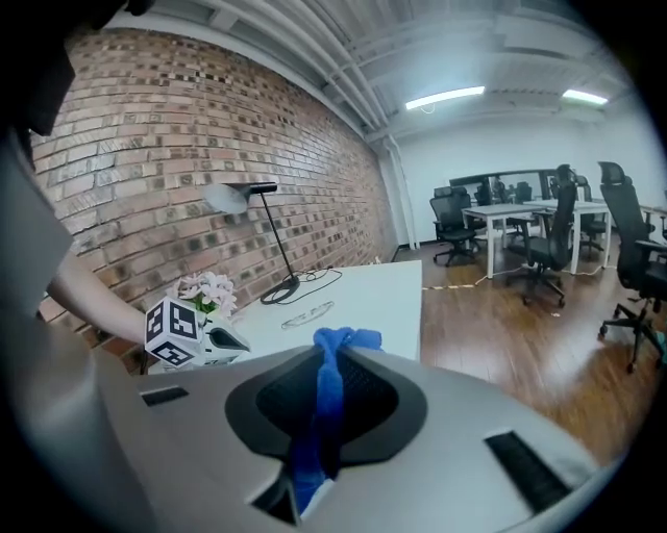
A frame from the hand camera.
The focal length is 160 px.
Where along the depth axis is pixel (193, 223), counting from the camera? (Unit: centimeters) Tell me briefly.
In camera coordinates, pixel (193, 223) has a depth of 43.5cm.
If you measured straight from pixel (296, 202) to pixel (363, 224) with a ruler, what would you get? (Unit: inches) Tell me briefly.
As the crow flies, pixel (296, 202) to pixel (363, 224) is 41.7in.
